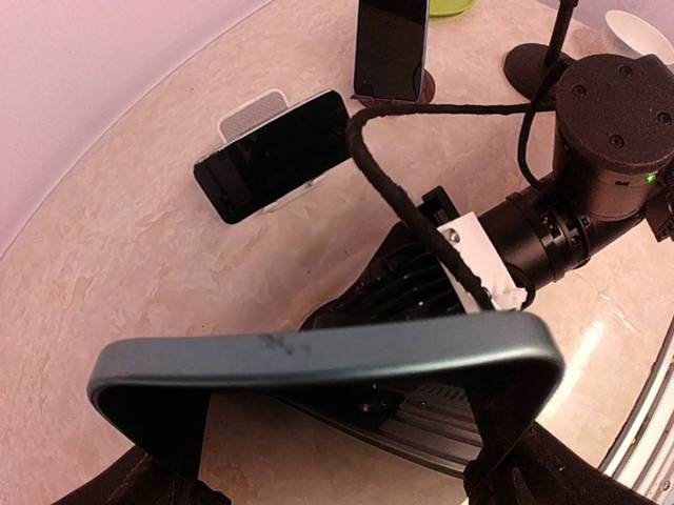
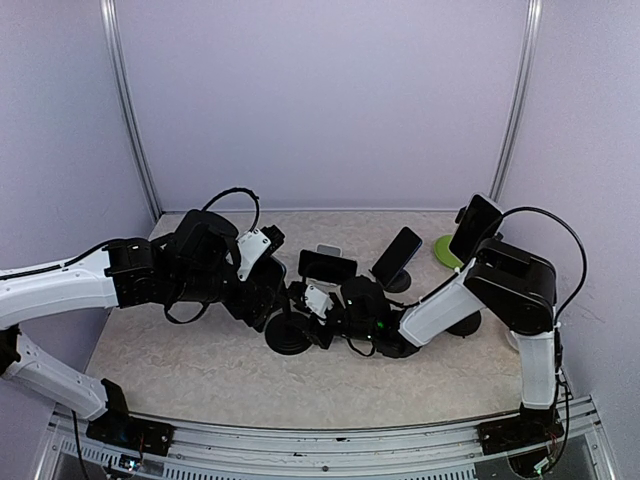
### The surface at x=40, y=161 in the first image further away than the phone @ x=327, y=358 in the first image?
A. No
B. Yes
B

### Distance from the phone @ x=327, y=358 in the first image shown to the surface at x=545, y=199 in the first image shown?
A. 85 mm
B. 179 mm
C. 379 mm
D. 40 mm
B

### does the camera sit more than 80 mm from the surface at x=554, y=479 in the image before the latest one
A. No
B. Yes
A

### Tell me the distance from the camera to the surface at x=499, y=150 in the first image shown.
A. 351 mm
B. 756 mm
A

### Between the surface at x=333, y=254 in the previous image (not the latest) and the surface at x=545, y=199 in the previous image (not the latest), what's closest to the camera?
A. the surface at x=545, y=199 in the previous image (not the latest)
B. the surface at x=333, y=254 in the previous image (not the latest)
A

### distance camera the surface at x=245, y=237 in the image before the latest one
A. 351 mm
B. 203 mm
A

